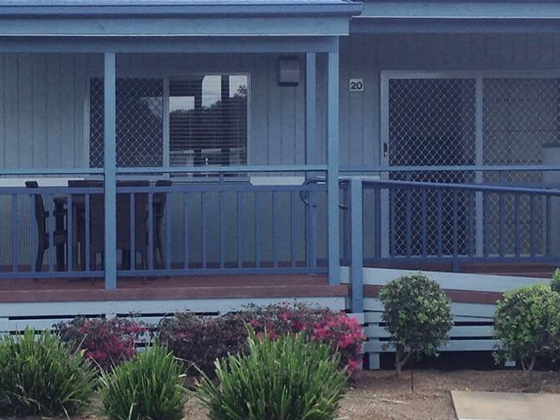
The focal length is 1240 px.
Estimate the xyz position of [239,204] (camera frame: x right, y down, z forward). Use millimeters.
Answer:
(-333, -45, 10087)

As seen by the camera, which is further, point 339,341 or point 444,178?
point 444,178

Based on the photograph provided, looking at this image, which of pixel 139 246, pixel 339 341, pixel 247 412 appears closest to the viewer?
pixel 247 412

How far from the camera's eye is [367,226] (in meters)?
11.2

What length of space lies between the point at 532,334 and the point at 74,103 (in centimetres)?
475

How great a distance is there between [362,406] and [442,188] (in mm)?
2168

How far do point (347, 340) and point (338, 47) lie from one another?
2727mm

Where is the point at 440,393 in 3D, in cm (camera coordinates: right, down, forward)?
(111, 128, 893)

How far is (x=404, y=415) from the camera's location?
8.19 meters

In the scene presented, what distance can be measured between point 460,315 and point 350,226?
3.69 feet

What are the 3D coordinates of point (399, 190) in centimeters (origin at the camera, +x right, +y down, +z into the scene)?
(103, -17, 1098)

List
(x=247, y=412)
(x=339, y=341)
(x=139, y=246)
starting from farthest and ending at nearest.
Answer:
(x=139, y=246) > (x=339, y=341) > (x=247, y=412)

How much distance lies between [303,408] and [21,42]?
383cm

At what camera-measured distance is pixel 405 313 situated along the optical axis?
9199 mm

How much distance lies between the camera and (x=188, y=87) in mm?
11554

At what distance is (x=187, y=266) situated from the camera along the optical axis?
9.98m

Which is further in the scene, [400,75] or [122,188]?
[400,75]

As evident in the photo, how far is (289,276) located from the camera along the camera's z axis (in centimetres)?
1013

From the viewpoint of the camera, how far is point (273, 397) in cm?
695

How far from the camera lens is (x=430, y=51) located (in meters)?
12.1

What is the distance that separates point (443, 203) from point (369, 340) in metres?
2.11

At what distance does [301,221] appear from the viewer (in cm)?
1122

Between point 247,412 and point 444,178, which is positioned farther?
point 444,178
